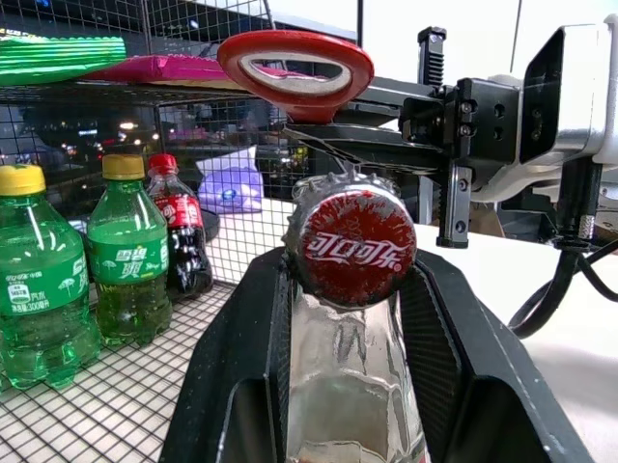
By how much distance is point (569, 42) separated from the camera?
12.5cm

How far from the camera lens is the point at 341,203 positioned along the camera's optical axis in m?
0.078

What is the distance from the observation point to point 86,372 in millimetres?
295

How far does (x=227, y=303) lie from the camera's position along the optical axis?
0.238ft

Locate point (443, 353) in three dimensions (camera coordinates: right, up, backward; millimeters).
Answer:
(23, -20, -64)

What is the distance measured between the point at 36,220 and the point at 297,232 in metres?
0.247

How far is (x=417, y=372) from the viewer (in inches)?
2.95

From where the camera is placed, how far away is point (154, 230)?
30.9 centimetres

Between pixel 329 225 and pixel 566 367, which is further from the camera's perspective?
pixel 566 367

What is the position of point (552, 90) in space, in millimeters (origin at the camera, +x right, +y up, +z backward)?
(85, 50, -131)

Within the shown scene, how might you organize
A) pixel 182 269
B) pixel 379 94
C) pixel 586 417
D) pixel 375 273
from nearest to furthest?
pixel 375 273 → pixel 379 94 → pixel 586 417 → pixel 182 269

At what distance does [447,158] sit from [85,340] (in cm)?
28.2

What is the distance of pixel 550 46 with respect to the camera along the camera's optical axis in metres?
0.133

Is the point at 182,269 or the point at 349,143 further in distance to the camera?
the point at 182,269

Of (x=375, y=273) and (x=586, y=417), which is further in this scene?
(x=586, y=417)

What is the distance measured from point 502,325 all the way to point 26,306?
11.30 inches

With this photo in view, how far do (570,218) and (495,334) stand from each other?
11.5cm

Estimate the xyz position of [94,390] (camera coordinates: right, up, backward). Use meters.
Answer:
(-0.157, -0.115, -0.276)

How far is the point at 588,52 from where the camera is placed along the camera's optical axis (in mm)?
124

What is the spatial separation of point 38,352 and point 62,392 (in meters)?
0.035

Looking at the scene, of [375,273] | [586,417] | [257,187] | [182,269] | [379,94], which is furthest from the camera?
[257,187]

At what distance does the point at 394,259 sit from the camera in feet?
0.264

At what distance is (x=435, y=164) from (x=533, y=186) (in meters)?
0.050
